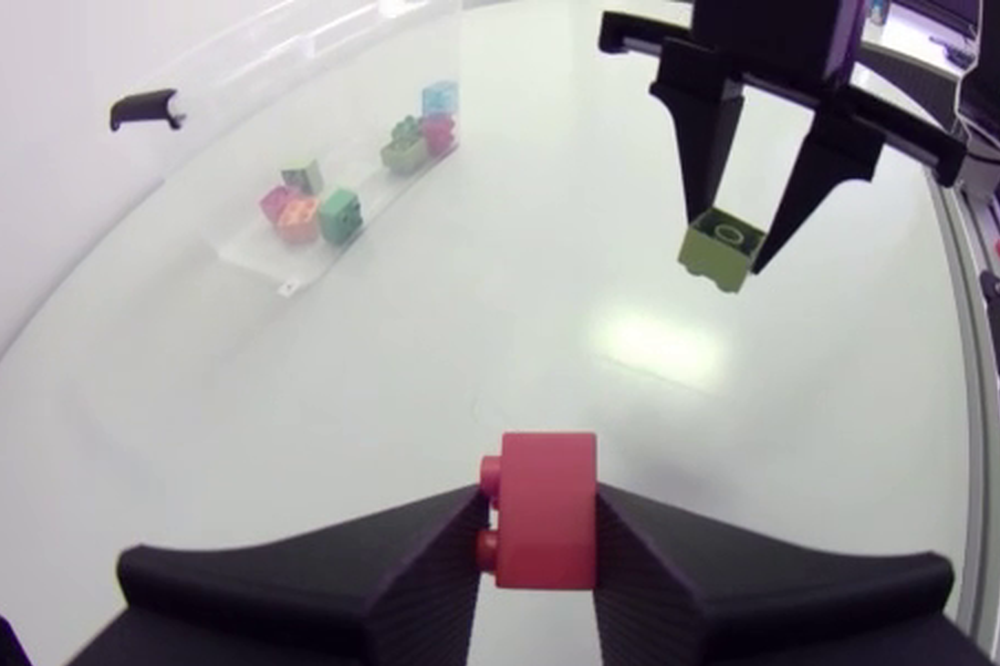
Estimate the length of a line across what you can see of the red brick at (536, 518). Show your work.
Real size ≈ 3.2 cm
Opposite edges: (536, 432), (536, 589)
Size in pixels = 589 - 432 = 157 px
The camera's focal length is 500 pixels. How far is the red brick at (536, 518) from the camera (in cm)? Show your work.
Depth = focal length × real size / size in pixels = 500 × 3.2 / 157 = 10.2 cm
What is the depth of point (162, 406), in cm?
29.1
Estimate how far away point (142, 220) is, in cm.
45.3
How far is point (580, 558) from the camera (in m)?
0.094
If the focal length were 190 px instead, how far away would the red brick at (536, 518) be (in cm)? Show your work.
Depth = focal length × real size / size in pixels = 190 × 3.2 / 157 = 3.9 cm
